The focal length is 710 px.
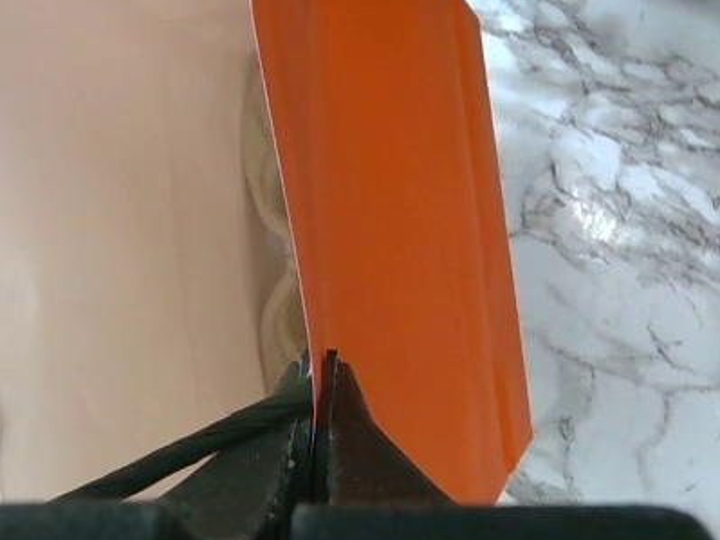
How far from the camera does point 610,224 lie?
0.413m

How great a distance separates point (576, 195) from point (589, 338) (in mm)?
84

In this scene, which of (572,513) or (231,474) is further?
(231,474)

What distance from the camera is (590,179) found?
42.0 cm

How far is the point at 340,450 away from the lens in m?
0.092

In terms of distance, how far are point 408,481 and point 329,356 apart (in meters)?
0.058

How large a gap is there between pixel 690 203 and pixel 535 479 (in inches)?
7.13

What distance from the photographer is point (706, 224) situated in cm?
39.4

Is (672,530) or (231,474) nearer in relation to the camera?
(672,530)

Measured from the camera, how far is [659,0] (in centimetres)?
41.5

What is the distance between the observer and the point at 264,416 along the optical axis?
0.107m

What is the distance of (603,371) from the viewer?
407 millimetres

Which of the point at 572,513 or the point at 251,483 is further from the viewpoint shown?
the point at 251,483

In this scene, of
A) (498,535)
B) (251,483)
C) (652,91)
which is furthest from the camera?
(652,91)

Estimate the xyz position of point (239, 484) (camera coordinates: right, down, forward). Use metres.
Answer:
(-0.014, 0.025, 0.081)

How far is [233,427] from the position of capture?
0.103 m

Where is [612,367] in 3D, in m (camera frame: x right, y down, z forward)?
(0.144, 0.056, 0.405)

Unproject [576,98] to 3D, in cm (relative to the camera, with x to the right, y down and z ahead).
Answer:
(13.0, -10.3, 42.8)

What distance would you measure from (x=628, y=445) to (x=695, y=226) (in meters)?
0.128

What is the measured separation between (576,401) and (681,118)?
173 mm

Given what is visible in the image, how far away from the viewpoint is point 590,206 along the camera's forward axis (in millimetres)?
418

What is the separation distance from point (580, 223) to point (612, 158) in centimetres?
4.2

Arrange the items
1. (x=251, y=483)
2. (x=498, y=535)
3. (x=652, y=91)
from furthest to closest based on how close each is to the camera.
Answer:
(x=652, y=91) > (x=251, y=483) > (x=498, y=535)
